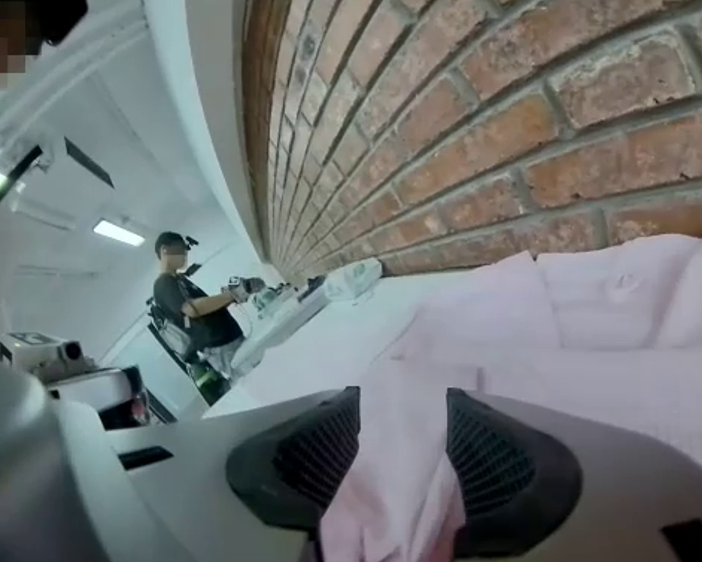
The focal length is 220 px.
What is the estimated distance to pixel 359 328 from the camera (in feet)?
1.19

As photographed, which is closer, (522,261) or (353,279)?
(522,261)

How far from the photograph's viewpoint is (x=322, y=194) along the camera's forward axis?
565 millimetres

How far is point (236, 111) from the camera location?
0.59m

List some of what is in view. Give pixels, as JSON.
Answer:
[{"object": "collar", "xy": [661, 283]}, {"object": "person", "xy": [194, 300]}]

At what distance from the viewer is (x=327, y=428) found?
0.08 meters

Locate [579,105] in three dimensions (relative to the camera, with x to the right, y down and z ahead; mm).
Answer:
(162, -137, 88)

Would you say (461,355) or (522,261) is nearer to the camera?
(461,355)

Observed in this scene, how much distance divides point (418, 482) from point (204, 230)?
16.507 ft

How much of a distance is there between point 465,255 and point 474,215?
72 mm

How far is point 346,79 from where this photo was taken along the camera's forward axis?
26.3cm

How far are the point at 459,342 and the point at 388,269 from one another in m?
0.37

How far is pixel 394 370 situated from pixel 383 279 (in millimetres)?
340

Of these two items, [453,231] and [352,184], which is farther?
[352,184]

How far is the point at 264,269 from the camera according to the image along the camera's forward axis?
14.518ft

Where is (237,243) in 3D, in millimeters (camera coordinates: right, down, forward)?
(-2215, -712, 4302)

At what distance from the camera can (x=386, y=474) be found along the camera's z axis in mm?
102

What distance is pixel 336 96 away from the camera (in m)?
0.30
